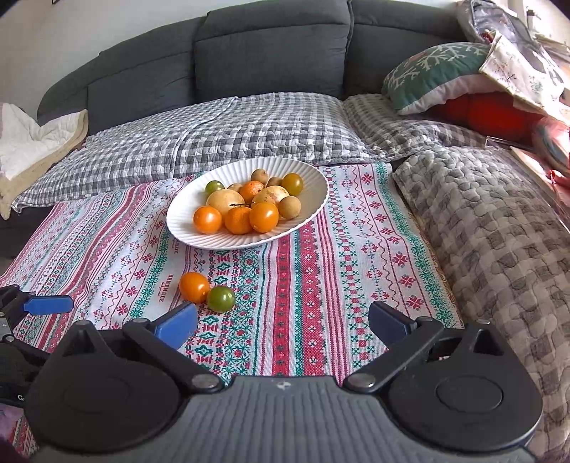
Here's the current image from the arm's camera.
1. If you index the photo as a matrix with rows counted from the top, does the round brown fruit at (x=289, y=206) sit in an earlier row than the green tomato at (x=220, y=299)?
Yes
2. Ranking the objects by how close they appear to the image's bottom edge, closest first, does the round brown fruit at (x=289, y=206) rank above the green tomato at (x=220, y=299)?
No
